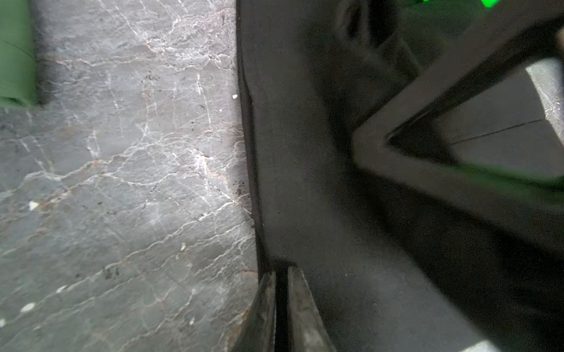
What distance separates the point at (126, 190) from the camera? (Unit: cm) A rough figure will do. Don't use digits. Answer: Ten centimetres
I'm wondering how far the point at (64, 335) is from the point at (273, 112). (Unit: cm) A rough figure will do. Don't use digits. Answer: Twelve centimetres
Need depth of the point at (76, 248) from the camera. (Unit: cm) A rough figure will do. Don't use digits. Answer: Nine centimetres
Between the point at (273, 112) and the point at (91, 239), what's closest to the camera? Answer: The point at (91, 239)
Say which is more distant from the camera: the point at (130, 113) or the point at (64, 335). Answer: The point at (130, 113)
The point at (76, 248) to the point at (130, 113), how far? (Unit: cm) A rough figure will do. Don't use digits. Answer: Six centimetres
